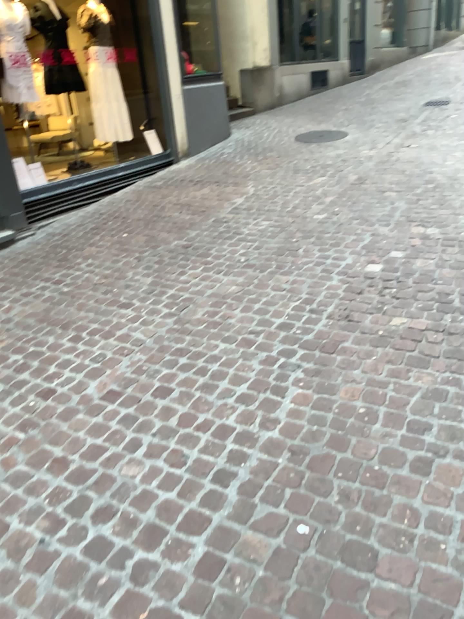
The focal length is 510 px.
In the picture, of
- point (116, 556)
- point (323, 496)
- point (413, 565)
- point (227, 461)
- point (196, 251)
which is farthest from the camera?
point (196, 251)

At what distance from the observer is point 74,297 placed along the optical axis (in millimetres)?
3434

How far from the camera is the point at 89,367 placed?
8.67ft

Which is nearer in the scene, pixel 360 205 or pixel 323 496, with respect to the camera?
pixel 323 496

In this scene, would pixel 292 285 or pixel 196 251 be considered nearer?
pixel 292 285

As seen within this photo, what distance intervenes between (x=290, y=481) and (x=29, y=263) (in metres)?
3.12

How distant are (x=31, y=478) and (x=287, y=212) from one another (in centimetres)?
314

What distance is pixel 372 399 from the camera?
7.05ft

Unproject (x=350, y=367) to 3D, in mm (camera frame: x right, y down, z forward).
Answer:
(559, 303, 2371)

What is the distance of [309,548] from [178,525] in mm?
440

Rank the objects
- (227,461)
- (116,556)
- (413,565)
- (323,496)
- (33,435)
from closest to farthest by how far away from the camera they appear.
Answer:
(413,565) < (116,556) < (323,496) < (227,461) < (33,435)

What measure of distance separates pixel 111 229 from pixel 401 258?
259 cm

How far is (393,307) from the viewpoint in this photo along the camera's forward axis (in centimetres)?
280

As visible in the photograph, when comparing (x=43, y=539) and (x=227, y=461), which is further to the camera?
(x=227, y=461)

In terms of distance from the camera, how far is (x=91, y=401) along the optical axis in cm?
238

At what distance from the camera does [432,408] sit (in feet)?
6.70

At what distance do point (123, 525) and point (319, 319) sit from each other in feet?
5.00

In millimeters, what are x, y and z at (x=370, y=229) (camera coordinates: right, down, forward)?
(1056, -555, 3857)

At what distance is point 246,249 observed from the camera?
3.86m

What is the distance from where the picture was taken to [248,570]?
4.97 ft

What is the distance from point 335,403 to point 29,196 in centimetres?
379

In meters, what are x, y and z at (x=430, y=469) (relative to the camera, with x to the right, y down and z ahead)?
(0.70, 0.58, 1.78)

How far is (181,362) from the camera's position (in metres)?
2.59
